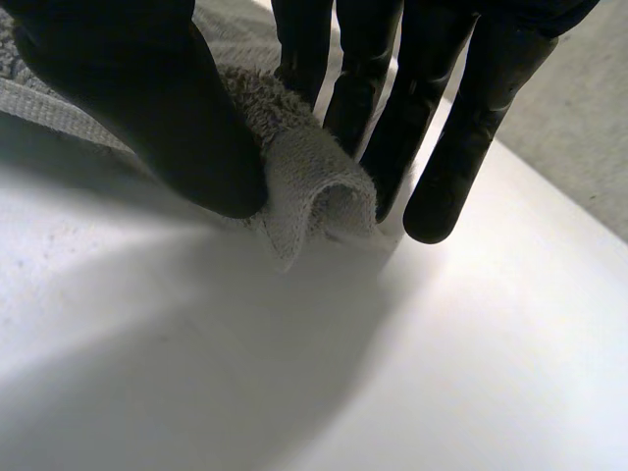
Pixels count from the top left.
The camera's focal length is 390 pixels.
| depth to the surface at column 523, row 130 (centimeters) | 52.7 |
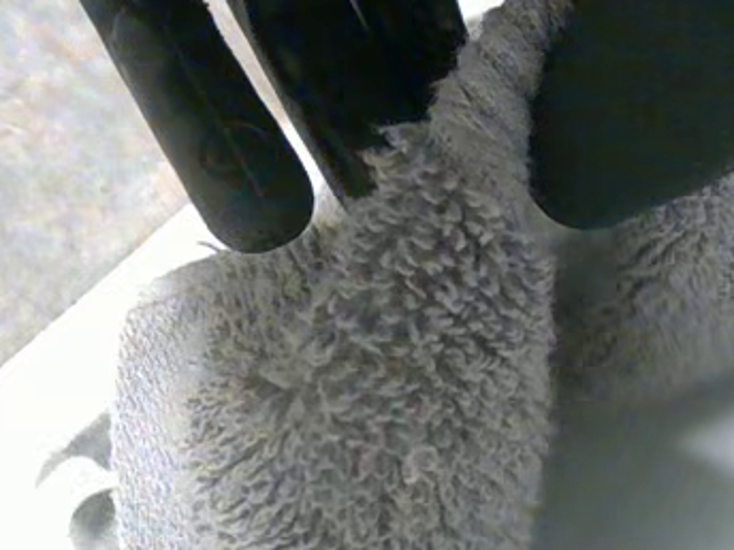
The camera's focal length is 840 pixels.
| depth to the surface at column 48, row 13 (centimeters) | 61.9 |
